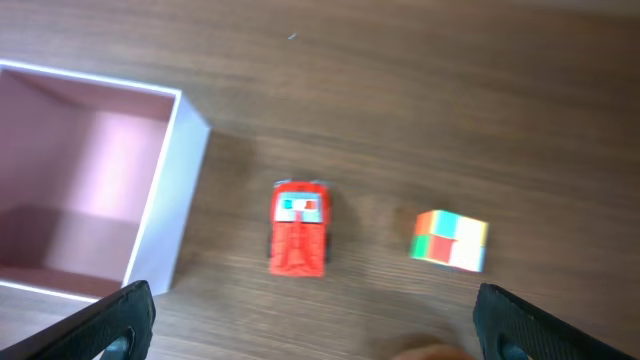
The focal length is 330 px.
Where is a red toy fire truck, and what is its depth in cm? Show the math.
Position in the image: (301, 205)
Edges: (299, 181), (299, 276)
Size in the image = 276 - 181 = 95 px
Actual size ≈ 8.9 cm
Distance from the camera = focal length * actual size / size in the image = 330 * 8.9 / 95 = 30.9 cm
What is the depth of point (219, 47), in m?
0.41
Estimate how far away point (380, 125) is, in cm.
39.1
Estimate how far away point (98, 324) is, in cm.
7.1
